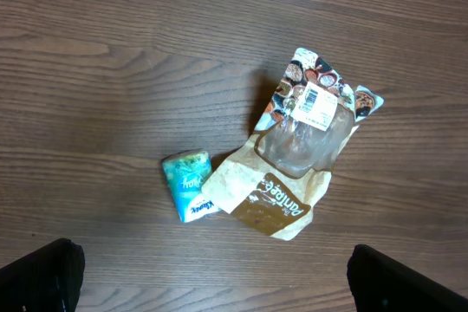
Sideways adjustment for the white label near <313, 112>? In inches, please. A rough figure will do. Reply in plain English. Seen from the wrist camera, the white label near <313, 112> is offset from the fingertips by 4 in to the right.
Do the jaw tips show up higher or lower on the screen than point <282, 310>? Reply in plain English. In the photo, the jaw tips appear higher than point <282, 310>.
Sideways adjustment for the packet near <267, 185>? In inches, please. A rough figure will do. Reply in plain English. Seen from the wrist camera, the packet near <267, 185> is offset from the fingertips by 2 in to the right.
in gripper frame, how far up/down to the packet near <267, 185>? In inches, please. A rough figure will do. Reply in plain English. The up/down move of the end effector in its own frame that lines it up with the packet near <267, 185> is 4 in down.
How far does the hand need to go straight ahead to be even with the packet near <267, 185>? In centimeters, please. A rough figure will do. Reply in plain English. The approach-axis offset between the TCP and the packet near <267, 185> is 19 cm.
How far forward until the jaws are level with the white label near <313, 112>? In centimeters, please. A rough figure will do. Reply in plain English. The forward distance from the fingertips along the approach axis to the white label near <313, 112> is 22 cm.
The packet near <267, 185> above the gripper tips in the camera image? Yes.
